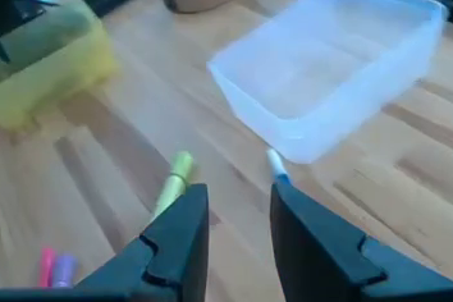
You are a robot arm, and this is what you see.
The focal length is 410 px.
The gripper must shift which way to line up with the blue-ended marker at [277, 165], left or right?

right

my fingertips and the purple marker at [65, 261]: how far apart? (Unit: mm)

291 millimeters

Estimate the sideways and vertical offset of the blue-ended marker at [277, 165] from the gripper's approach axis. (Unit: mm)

right: 52 millimeters / down: 103 millimeters

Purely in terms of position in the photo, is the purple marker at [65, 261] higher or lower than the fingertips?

lower

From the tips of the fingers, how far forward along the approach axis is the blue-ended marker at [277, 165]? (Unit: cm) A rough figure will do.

23 centimeters

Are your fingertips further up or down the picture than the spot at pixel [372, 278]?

up

